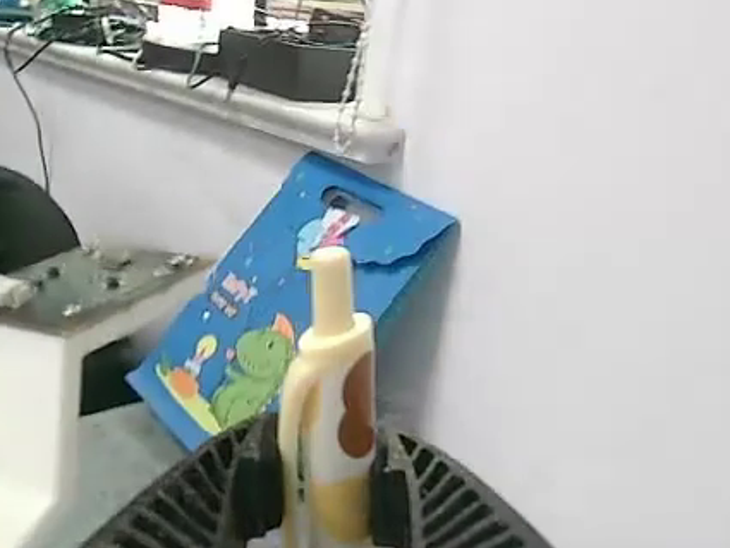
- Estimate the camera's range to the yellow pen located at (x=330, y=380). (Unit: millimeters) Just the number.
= 113
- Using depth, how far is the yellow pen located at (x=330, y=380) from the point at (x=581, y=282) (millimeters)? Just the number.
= 400
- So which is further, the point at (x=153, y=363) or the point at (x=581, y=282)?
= point at (x=153, y=363)
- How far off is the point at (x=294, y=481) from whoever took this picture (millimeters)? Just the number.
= 119
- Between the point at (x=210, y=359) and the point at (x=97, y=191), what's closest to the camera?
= point at (x=210, y=359)
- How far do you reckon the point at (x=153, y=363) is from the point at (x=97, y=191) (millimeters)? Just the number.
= 433
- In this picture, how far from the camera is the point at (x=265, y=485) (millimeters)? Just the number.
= 114
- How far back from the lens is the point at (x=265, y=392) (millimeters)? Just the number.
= 558
